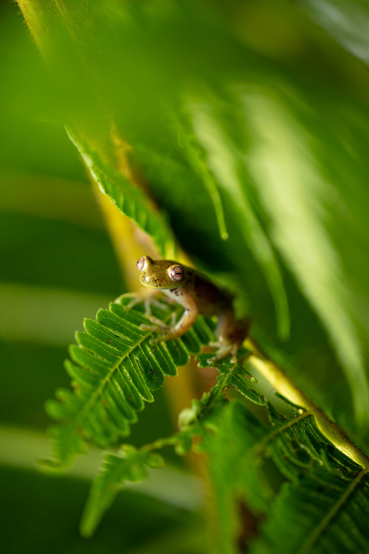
Which is farther away in this picture, the frog at (192, 304) or the fern frond at (115, 377)? Answer: the frog
Not the length, the width: how wide is the fern frond at (115, 377)? Answer: ~0.014 m
